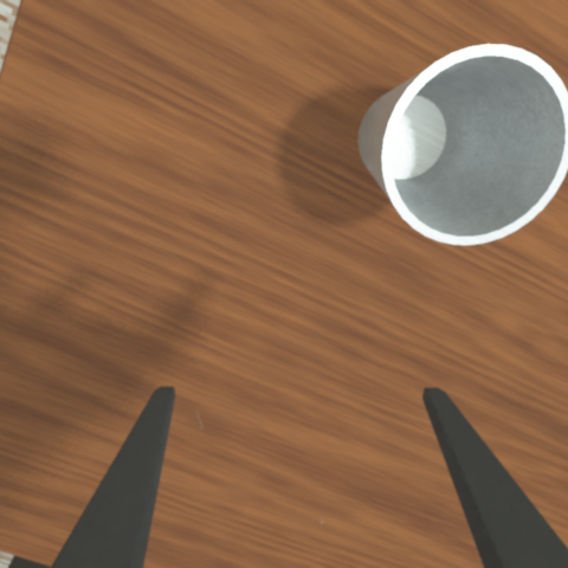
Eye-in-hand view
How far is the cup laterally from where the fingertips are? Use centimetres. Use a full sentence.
The left-right offset of the cup with respect to the end effector is 8.7 centimetres to the right.

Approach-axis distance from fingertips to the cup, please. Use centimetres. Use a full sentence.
The axial distance from the jaws to the cup is 14.1 centimetres.

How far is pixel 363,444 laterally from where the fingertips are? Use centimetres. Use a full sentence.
Compared with the fingertips, pixel 363,444 sits off to the side by 5.6 centimetres to the right.

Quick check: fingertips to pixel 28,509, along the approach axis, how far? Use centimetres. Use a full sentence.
Moving straight along its axis, the tool tip reaches the level of pixel 28,509 after 11.2 centimetres.

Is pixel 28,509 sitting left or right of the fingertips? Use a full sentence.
To grasp pixel 28,509, the jaws have to slide left.

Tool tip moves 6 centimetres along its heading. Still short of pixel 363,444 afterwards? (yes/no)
yes

